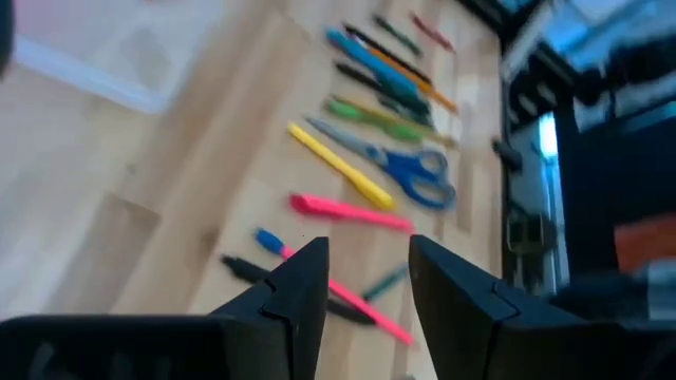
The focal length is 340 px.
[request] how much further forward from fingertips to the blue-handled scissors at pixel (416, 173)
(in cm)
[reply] 27.6 cm
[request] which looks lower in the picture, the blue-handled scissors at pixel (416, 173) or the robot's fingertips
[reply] the robot's fingertips
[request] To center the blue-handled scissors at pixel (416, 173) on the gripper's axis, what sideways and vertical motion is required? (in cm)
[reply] right: 7.5 cm, down: 5.6 cm
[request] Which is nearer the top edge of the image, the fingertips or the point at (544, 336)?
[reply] the fingertips
